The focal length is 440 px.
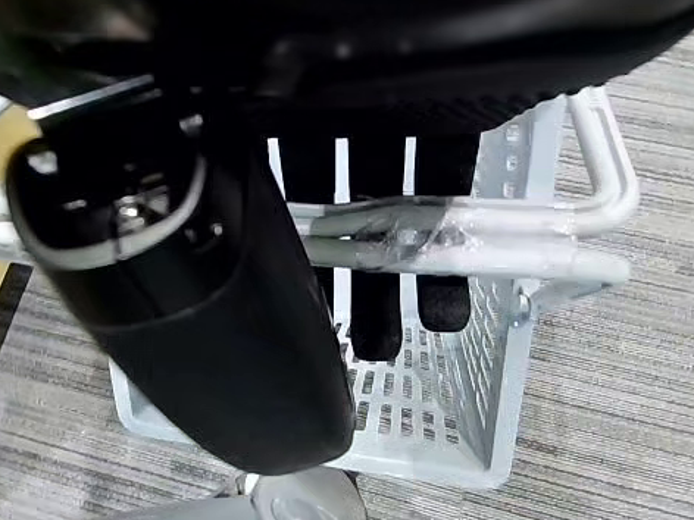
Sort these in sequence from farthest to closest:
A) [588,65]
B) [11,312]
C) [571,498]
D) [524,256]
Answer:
1. [11,312]
2. [571,498]
3. [524,256]
4. [588,65]

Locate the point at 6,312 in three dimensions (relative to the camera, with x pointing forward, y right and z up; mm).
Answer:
(628, -487, -74)

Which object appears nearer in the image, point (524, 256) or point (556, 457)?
point (524, 256)

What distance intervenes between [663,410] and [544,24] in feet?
2.142

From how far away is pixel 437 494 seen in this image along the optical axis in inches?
21.06

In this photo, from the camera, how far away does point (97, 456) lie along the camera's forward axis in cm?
57.1

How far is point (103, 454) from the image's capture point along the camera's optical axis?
1.873 feet

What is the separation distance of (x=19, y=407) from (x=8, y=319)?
12.7cm

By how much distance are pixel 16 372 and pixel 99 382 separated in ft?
0.393

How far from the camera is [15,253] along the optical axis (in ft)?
0.431

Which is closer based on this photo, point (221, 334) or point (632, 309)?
point (221, 334)

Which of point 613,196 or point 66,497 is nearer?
point 613,196

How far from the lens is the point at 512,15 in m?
0.051

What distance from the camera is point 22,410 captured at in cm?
59.0

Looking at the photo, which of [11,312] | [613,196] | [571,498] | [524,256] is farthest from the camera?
[11,312]

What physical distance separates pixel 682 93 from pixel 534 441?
55.8cm

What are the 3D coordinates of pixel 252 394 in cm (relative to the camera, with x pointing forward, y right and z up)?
(7.0, -1.5, -2.1)

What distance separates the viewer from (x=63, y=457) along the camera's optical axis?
57.2 centimetres

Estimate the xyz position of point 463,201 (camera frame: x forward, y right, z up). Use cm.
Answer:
(8.6, 2.3, 1.1)

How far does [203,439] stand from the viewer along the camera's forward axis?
0.078 meters

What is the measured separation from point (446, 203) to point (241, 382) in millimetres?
50

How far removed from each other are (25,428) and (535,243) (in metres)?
0.722

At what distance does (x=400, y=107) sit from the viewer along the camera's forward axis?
0.065 meters
